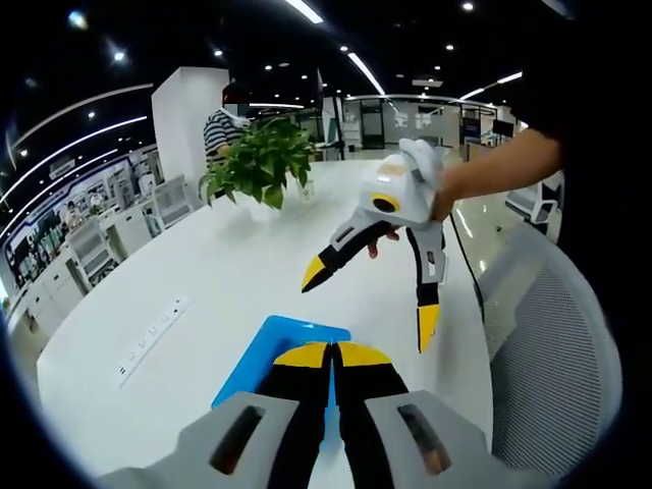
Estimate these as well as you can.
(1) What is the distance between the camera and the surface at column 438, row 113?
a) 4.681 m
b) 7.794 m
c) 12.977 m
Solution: a
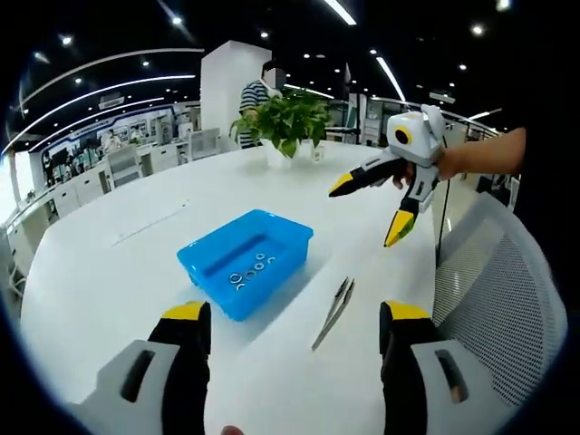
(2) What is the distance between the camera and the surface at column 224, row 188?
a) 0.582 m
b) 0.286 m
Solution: a
